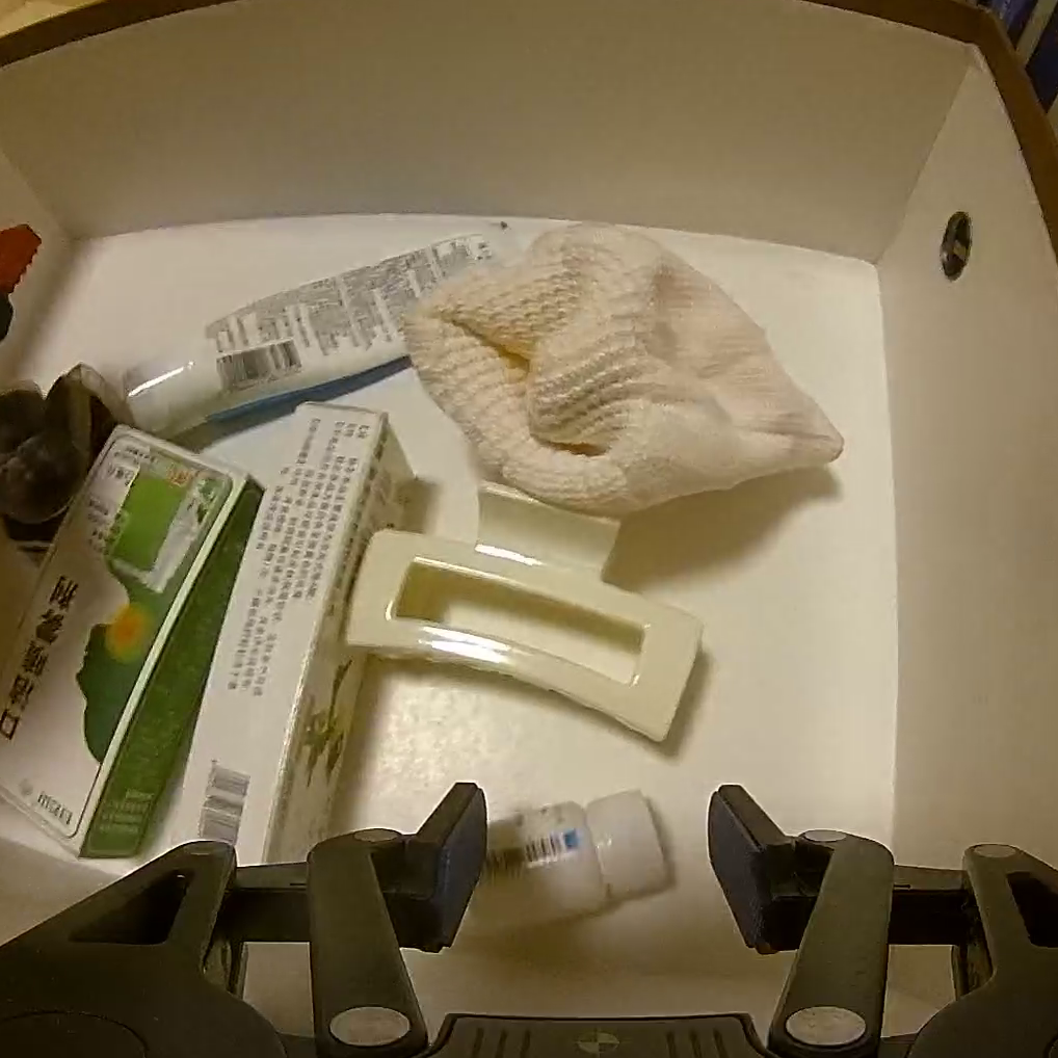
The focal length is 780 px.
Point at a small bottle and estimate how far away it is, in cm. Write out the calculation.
Pixel: (560, 861)
Endpoints: (547, 805), (571, 917)
Apparent size = sqrt((571 - 547)^2 + (917 - 805)^2) = 115 px
Actual size: about 2.8 cm
Depth = focal length * actual size / apparent size = 780 * 2.8 / 115 = 19.0 cm
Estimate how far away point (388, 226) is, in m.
0.251
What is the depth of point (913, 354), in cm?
21.6
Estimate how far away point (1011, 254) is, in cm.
14.9
